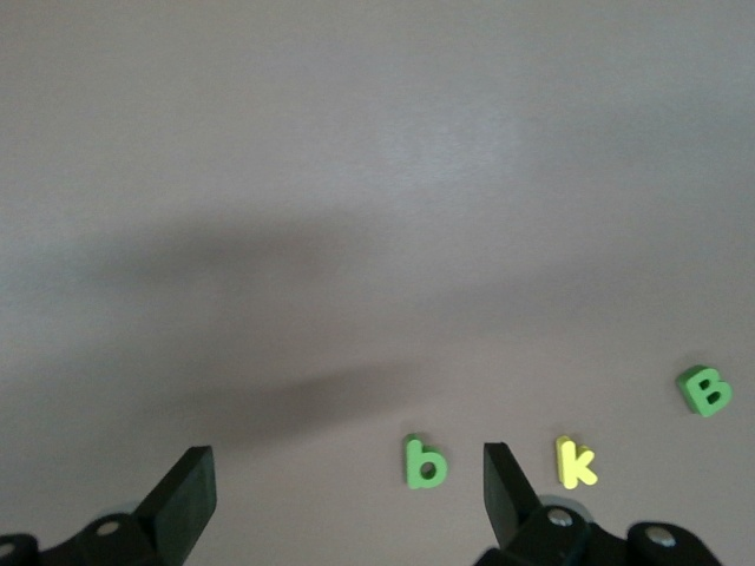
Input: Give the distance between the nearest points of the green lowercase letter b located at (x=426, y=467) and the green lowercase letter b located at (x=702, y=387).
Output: ~16 centimeters
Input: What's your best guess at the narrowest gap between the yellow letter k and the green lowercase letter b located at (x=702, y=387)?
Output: ~7 centimeters
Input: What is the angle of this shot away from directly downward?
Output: ~11°
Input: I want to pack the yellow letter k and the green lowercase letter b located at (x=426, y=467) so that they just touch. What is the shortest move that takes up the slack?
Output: ~7 centimeters
